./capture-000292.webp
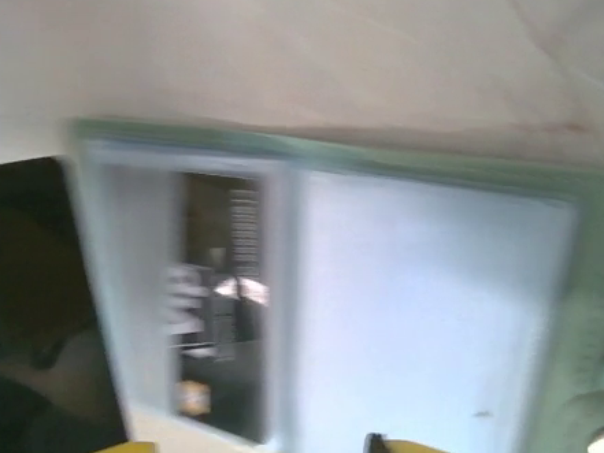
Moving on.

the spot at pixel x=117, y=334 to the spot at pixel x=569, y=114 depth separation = 0.064 meters
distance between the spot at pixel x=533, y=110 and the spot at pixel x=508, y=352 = 0.053 meters
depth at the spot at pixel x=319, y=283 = 0.139 meters
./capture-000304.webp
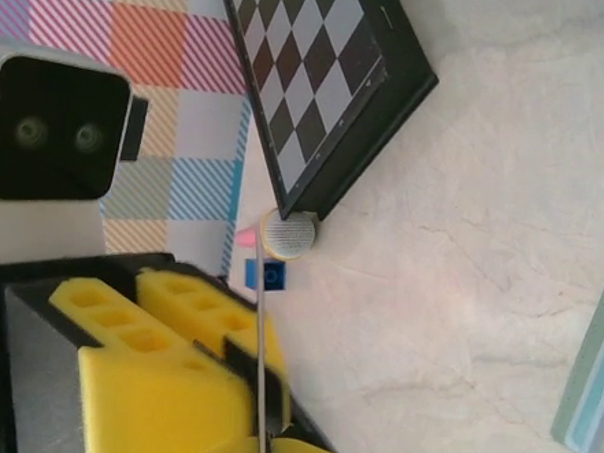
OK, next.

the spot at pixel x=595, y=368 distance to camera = 0.265 meters
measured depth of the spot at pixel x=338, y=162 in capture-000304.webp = 0.439 meters
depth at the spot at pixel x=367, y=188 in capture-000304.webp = 0.450 meters
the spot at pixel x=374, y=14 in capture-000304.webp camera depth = 0.388 meters
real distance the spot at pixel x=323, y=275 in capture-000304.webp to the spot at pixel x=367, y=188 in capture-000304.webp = 0.103 meters
